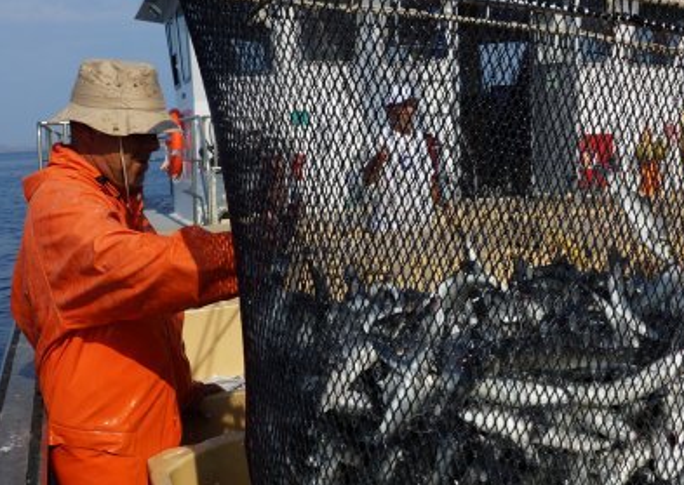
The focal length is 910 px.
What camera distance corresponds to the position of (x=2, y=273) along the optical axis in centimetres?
2713

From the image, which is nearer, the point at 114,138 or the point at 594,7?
the point at 594,7

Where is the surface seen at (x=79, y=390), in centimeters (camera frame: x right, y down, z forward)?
(-88, 50, 315)

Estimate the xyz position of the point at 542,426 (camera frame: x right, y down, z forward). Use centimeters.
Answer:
(42, 39, 189)

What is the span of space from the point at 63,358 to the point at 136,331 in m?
0.25

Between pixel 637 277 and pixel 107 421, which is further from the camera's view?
pixel 107 421

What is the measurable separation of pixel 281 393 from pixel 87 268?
88 cm

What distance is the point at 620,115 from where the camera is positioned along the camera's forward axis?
6.05ft

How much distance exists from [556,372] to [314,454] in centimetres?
58

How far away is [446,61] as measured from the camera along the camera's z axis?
72.2 inches

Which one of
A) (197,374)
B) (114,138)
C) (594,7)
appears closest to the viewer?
(594,7)

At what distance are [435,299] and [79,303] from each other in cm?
136

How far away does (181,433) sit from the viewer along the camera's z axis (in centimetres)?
354

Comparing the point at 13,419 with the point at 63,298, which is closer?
the point at 63,298

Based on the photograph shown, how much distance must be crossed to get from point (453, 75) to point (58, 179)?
179 centimetres

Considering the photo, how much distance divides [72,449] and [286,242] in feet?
4.84

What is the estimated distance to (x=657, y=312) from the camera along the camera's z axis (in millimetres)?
1999

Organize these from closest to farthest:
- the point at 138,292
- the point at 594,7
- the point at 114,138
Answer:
the point at 594,7 → the point at 138,292 → the point at 114,138

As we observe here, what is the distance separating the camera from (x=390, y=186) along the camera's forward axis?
6.19ft

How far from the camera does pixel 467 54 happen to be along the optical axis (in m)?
1.84

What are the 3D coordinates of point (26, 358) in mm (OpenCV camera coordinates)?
(-2419, 904, 7278)

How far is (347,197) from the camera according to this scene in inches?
76.7

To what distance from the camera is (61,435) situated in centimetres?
319
